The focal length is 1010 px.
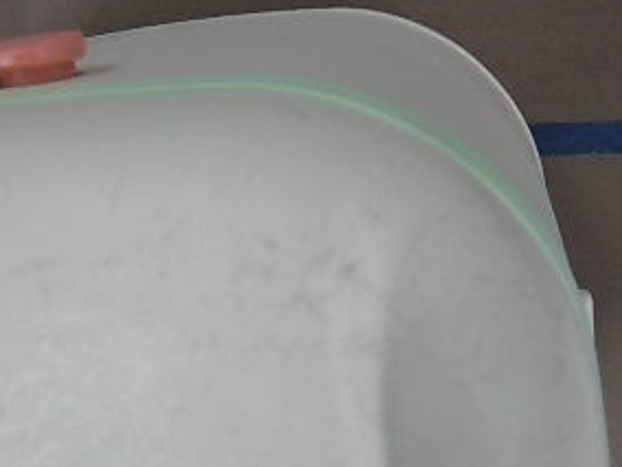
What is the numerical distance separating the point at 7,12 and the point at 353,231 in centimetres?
22.3

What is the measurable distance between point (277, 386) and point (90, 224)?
0.035 m

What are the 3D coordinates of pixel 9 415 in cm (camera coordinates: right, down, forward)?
(-4.5, 2.7, 15.2)

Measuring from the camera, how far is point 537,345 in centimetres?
14.6

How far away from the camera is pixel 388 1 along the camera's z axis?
0.303 m

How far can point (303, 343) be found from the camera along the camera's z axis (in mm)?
141

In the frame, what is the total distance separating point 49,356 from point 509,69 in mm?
195

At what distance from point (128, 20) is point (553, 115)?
0.442 ft

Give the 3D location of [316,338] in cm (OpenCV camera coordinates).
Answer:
(0.1, 1.5, 14.0)

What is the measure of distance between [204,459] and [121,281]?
2.9 centimetres

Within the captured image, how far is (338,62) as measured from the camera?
0.221 meters

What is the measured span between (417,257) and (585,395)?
0.036m

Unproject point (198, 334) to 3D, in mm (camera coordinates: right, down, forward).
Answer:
(-16, 14, 143)

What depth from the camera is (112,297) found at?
0.144 m

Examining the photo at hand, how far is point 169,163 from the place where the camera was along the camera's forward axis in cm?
14.2

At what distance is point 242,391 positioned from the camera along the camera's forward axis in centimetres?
14.4

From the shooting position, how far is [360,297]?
0.456ft

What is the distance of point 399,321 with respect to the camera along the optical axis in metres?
0.140
